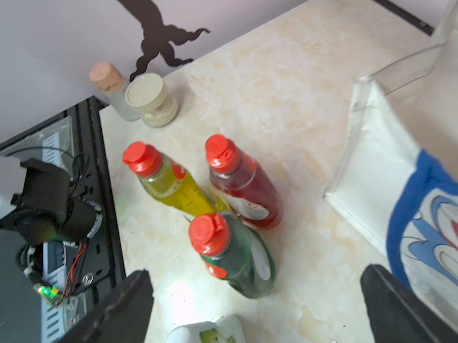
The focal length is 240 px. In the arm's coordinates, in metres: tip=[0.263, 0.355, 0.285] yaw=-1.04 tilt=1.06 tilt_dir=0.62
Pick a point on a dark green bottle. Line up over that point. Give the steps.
Dark green bottle: at (229, 246)
Going straight down, the gripper lands at: (290, 308)
Error right in the picture ≈ -0.041 m
Error up in the picture ≈ 0.035 m
Picture right, in the arm's axes = (cos(yaw), sin(yaw)) = (cos(-1.04), sin(-1.04)) = (0.506, -0.862)
Picture up, in the arm's axes = (-sin(yaw), cos(yaw)) = (0.862, 0.506)
Move = error right * picture right + error up * picture up = -0.041 * (0.506, -0.862) + 0.035 * (0.862, 0.506) = (0.009, 0.053) m
New position = tip + move = (0.263, 0.355) + (0.009, 0.053) = (0.272, 0.408) m
Distance to move = sqrt(0.009^2 + 0.053^2) = 0.054 m
Lined up before the move (within 0.02 m)? 0.054 >= 0.02, so no
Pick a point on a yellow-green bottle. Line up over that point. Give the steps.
Yellow-green bottle: at (167, 181)
Going straight down, the gripper lands at: (290, 308)
Error right in the picture ≈ -0.116 m
Error up in the picture ≈ 0.099 m
Picture right, in the arm's axes = (cos(yaw), sin(yaw)) = (cos(-1.04), sin(-1.04)) = (0.506, -0.862)
Picture up, in the arm's axes = (-sin(yaw), cos(yaw)) = (0.862, 0.506)
Move = error right * picture right + error up * picture up = -0.116 * (0.506, -0.862) + 0.099 * (0.862, 0.506) = (0.027, 0.150) m
New position = tip + move = (0.263, 0.355) + (0.027, 0.150) = (0.290, 0.505) m
Distance to move = sqrt(0.027^2 + 0.150^2) = 0.152 m
Lined up before the move (within 0.02 m)? 0.152 >= 0.02, so no
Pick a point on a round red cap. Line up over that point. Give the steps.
Round red cap: at (222, 151)
Going straight down, the gripper lands at: (290, 308)
Error right in the picture ≈ -0.044 m
Error up in the picture ≈ 0.102 m
Picture right, in the arm's axes = (cos(yaw), sin(yaw)) = (cos(-1.04), sin(-1.04)) = (0.506, -0.862)
Picture up, in the arm's axes = (-sin(yaw), cos(yaw)) = (0.862, 0.506)
Move = error right * picture right + error up * picture up = -0.044 * (0.506, -0.862) + 0.102 * (0.862, 0.506) = (0.066, 0.090) m
New position = tip + move = (0.263, 0.355) + (0.066, 0.090) = (0.329, 0.445) m
Distance to move = sqrt(0.066^2 + 0.090^2) = 0.112 m
Lined up before the move (within 0.02 m)? 0.112 >= 0.02, so no
